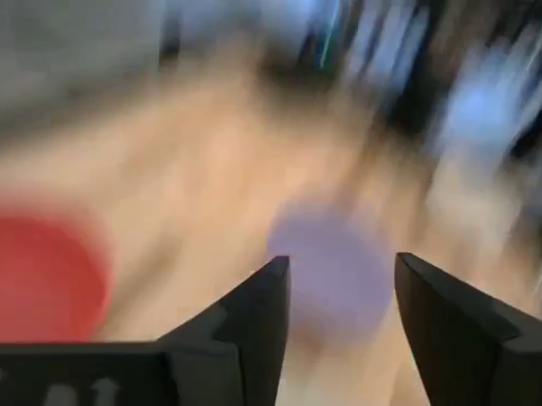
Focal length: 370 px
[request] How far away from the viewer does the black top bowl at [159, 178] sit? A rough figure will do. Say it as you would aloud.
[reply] Not in this picture.
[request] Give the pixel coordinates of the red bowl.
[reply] [16, 276]
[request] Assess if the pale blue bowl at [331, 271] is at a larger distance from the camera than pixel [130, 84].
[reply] No.
